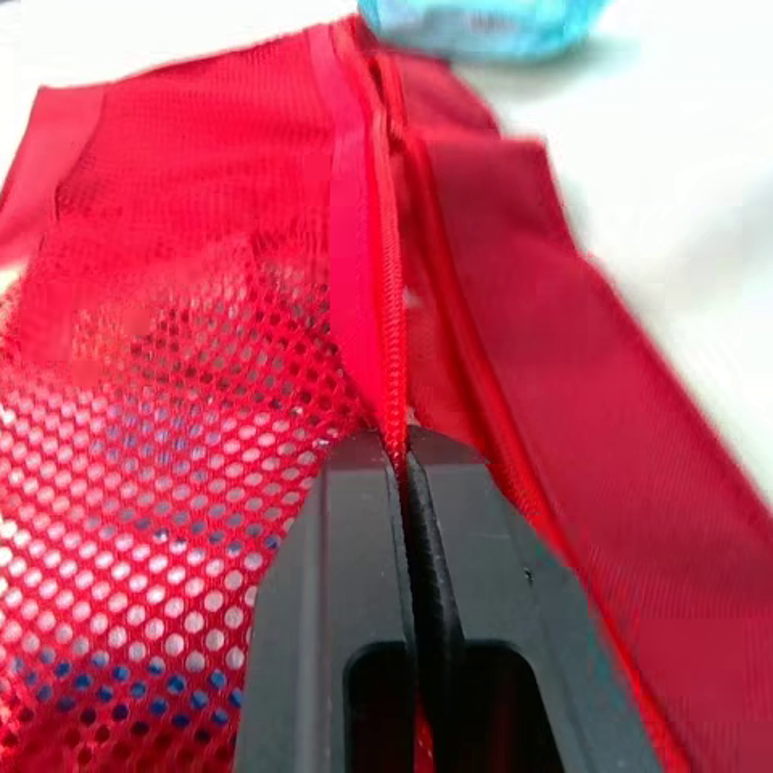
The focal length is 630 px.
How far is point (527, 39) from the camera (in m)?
0.21
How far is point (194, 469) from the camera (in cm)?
10.6
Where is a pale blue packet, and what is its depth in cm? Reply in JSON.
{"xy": [485, 24], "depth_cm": 21.7}
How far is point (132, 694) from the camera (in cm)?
8.8
